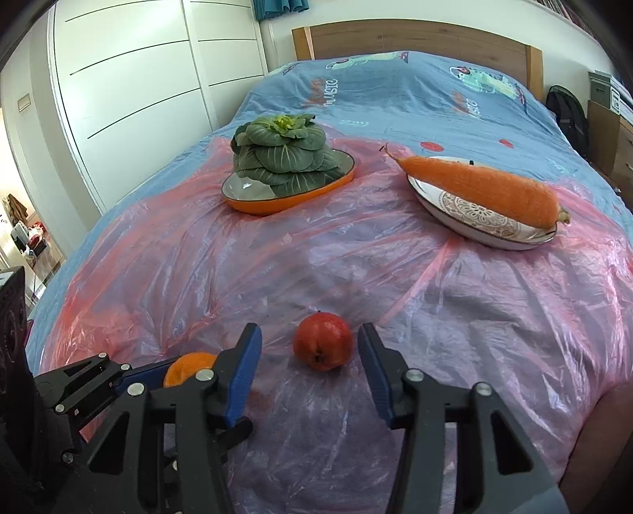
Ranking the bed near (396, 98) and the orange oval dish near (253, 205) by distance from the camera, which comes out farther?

bed

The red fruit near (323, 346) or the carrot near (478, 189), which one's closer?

red fruit

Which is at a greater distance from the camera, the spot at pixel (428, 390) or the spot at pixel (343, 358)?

spot at pixel (343, 358)

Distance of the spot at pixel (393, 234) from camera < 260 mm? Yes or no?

Yes

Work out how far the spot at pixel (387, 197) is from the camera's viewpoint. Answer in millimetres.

225

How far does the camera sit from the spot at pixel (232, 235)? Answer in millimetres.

225

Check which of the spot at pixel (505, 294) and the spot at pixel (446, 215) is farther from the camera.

spot at pixel (446, 215)

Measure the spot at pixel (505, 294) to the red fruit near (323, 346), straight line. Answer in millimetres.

129

